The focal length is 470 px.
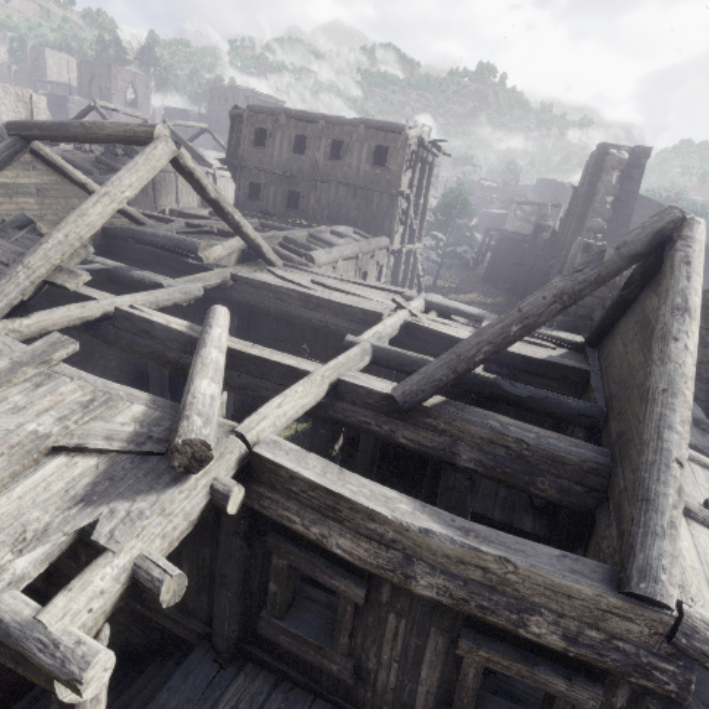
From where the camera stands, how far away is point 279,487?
5263mm

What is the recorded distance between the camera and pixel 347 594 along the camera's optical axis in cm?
516

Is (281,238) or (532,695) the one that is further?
(281,238)

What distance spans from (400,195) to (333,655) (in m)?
21.7

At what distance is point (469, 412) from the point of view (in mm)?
6985

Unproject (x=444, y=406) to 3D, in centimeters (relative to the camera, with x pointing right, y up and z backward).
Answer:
(136, -79, -703)

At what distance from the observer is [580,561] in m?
4.41

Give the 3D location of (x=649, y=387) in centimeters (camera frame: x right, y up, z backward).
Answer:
(329, -37, -519)

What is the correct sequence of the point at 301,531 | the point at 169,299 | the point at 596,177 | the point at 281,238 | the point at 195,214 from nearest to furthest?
the point at 301,531, the point at 169,299, the point at 281,238, the point at 195,214, the point at 596,177

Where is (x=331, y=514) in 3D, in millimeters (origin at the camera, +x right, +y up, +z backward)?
(-246, -1754, -5042)

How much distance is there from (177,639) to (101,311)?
19.0ft

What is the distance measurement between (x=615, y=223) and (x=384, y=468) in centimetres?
1578

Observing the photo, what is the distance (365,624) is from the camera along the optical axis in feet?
17.4

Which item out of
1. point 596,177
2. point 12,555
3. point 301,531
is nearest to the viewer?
point 12,555

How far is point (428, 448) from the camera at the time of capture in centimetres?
705

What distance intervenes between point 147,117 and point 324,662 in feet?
138

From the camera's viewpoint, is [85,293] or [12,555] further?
[85,293]

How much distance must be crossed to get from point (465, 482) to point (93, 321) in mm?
7194

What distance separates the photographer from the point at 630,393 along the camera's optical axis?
6.53 m

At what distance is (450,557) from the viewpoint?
458 centimetres

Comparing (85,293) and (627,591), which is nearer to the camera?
(627,591)

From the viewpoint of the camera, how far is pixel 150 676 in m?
6.23

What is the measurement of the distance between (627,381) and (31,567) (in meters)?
7.57
